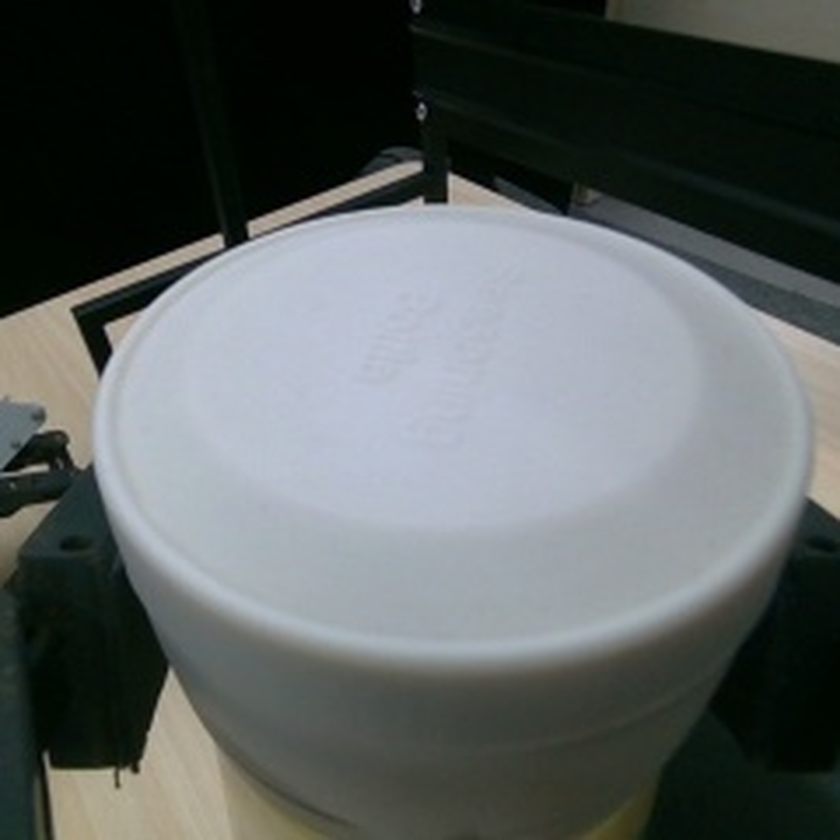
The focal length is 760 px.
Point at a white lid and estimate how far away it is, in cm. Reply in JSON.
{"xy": [460, 421], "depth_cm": 6.6}
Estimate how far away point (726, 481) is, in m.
0.060
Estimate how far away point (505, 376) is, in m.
0.070
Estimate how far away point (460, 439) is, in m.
0.064
